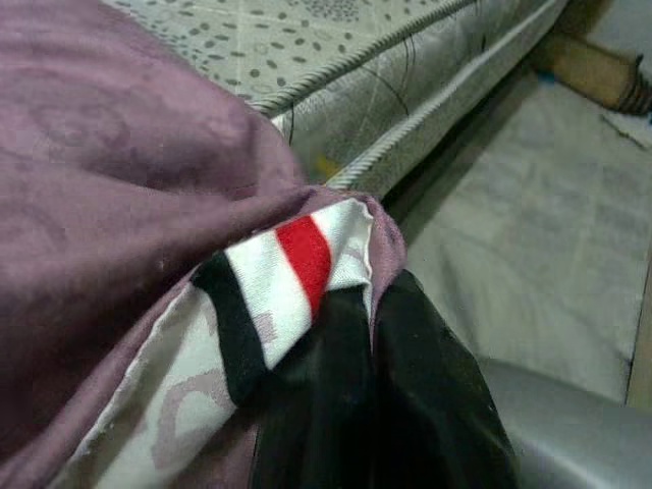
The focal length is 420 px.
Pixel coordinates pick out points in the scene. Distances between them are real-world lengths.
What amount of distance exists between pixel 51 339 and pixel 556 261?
3.052ft

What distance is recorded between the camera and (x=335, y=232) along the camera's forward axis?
0.258 ft

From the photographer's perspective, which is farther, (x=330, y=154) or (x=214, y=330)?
(x=330, y=154)

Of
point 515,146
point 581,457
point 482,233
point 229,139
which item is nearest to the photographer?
point 229,139

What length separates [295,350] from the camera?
64 mm

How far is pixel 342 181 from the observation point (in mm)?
306

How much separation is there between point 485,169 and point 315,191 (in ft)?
3.133

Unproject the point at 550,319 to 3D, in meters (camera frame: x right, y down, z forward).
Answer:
(0.405, 0.138, 0.753)

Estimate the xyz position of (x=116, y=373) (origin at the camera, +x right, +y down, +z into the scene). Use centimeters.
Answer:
(-3.3, 2.0, 6.3)

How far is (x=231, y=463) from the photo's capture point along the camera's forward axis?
0.066 meters

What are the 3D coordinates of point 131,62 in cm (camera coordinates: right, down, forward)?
(-6.6, -6.0, 13.6)

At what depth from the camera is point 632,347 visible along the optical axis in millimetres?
756

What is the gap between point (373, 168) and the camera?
1.129ft

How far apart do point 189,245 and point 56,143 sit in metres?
0.052

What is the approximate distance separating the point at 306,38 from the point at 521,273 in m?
0.677

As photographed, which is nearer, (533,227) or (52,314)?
(52,314)

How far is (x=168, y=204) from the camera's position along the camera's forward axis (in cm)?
9.1

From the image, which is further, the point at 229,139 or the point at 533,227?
the point at 533,227

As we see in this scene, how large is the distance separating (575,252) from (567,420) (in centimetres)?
81.2

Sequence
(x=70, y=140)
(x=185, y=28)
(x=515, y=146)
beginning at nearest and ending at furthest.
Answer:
(x=70, y=140) → (x=185, y=28) → (x=515, y=146)

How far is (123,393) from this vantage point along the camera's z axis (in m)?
0.062

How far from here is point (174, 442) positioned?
6.3cm

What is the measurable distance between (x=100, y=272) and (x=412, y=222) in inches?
30.69
